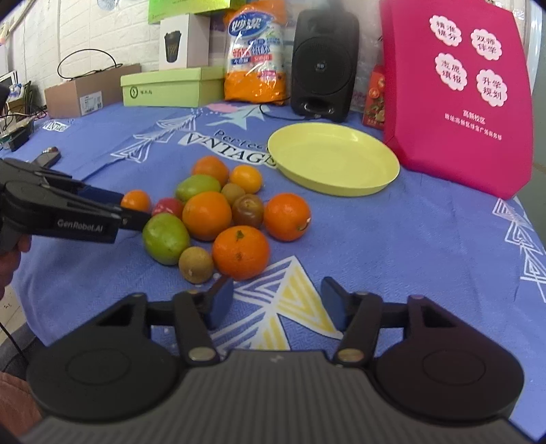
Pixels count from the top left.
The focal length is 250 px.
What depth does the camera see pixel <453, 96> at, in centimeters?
About 30.1 cm
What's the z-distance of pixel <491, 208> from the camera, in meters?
About 0.281 m
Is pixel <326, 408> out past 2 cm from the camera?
Yes
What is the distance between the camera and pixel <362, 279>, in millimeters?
About 187 mm
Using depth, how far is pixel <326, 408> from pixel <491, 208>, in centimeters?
About 40.4 cm
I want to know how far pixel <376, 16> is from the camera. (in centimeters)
About 39.8 cm
